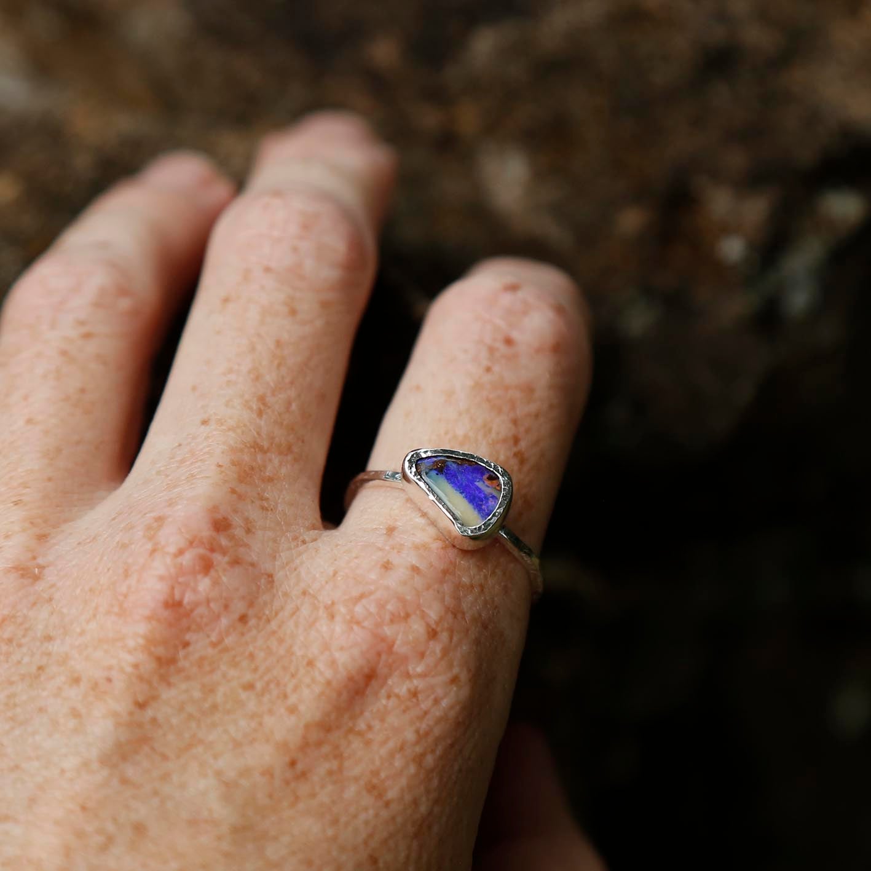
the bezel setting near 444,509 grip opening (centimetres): 0.8
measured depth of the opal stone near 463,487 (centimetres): 12.7
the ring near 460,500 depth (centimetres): 12.7
